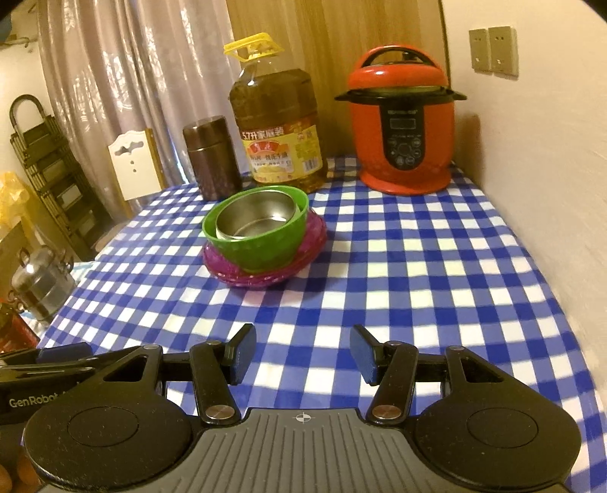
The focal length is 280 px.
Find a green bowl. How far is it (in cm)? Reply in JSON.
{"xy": [270, 250], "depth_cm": 34.2}
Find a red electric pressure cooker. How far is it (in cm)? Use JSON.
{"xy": [401, 108], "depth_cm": 40.1}
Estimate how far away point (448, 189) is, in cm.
50.9
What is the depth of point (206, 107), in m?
1.405
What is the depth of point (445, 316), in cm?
29.5
